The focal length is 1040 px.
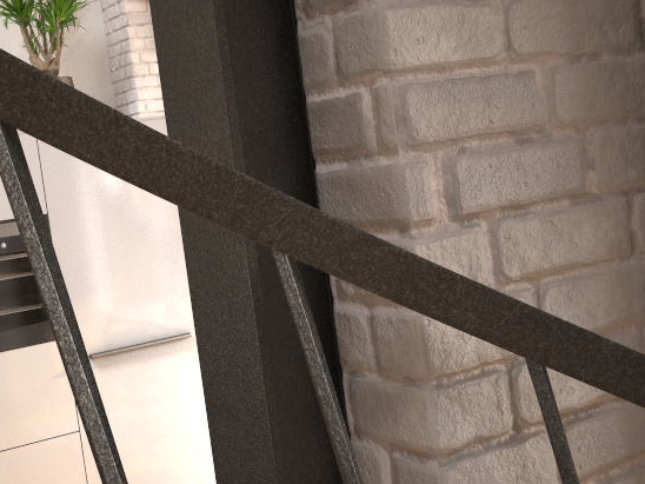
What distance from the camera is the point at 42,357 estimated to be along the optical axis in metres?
4.80

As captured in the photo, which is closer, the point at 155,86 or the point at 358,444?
the point at 358,444

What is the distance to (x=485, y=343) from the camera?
1019mm

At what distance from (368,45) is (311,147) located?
0.53 feet

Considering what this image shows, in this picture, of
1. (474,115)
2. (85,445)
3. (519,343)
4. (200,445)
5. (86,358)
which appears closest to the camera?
(86,358)

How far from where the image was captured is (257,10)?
1.06 meters

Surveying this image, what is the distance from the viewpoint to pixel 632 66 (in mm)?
1138

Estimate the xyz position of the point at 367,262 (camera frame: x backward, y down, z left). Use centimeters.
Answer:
(-85, 2, -4)

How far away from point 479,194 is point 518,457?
260mm

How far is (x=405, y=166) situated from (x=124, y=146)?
1.02ft

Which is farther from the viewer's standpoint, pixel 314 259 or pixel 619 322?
pixel 619 322

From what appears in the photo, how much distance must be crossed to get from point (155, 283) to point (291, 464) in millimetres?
4123

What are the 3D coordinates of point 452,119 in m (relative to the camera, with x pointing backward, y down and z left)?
(-1.00, -0.12, -0.12)

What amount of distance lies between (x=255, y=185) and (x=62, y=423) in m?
4.32

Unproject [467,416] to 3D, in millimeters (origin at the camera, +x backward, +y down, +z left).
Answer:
(-1006, 165, -136)

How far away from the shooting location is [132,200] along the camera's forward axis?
5.06m

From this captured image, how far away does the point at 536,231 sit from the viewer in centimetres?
106

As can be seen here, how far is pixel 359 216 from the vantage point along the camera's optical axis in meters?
1.02

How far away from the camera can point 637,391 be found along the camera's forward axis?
946 millimetres

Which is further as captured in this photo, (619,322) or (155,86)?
(155,86)

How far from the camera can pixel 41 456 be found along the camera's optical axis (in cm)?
479

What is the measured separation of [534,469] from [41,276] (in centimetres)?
57

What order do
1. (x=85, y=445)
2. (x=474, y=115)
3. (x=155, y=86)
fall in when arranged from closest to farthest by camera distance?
1. (x=474, y=115)
2. (x=85, y=445)
3. (x=155, y=86)
